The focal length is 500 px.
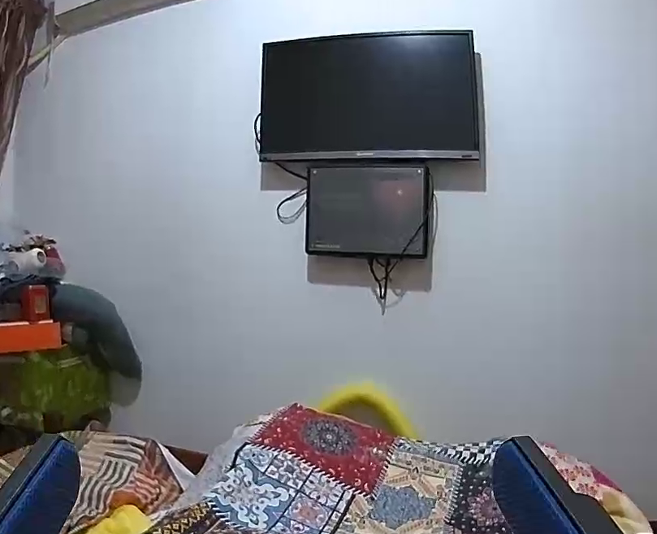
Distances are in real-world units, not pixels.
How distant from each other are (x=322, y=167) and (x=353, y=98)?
0.253 m

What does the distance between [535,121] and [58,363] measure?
1.850 metres

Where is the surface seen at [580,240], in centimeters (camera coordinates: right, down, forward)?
(81.4, -9.7, 147.7)

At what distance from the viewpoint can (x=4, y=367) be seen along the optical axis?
1513mm

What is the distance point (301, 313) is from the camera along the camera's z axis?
1.732 meters

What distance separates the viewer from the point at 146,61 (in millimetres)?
1890

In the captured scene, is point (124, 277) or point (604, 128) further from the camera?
point (124, 277)

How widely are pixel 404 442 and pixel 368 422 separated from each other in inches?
28.44

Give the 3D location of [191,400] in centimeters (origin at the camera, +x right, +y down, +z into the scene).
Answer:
(-53.0, 51.6, 185.3)

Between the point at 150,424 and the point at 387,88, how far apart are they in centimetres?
157.9

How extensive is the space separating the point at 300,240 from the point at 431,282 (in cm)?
46.6

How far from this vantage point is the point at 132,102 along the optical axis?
6.250ft

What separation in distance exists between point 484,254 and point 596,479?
2.915 ft

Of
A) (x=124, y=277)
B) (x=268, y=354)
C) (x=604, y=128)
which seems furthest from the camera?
(x=124, y=277)

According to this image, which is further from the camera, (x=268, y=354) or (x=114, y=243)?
(x=114, y=243)

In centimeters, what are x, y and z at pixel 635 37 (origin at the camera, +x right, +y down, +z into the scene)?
(109.3, -81.5, 139.3)

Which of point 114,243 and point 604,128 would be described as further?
point 114,243

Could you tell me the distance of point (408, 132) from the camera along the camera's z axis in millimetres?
1551

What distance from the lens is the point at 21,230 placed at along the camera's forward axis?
2.015m

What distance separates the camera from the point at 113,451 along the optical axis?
46.35 inches

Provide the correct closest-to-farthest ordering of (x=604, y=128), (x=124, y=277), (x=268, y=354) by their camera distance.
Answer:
1. (x=604, y=128)
2. (x=268, y=354)
3. (x=124, y=277)

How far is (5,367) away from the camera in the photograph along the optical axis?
1.511 metres

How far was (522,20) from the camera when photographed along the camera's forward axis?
1500mm
